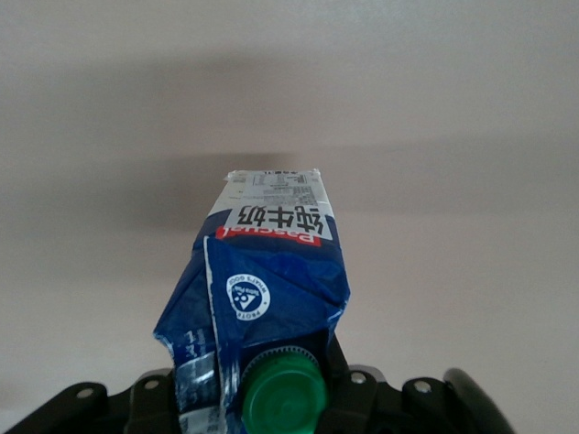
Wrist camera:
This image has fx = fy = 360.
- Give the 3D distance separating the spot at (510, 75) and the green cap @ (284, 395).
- Roughly 14.7 inches in a straight line.
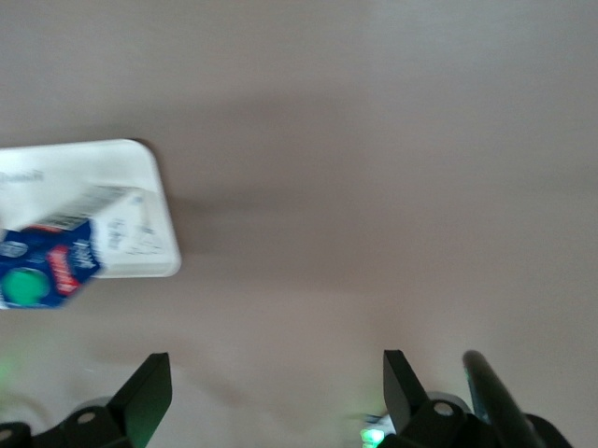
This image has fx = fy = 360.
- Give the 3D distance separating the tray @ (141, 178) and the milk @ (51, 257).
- Roughly 7.0 inches in a straight line.
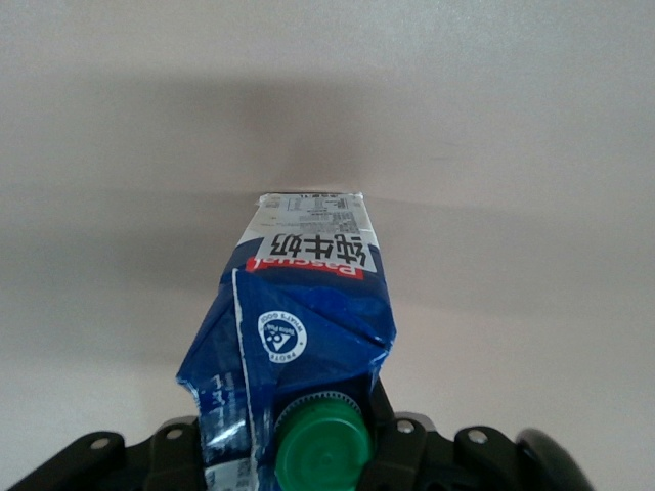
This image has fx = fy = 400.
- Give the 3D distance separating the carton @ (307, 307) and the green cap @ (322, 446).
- Roughly 1.7 inches in a straight line.
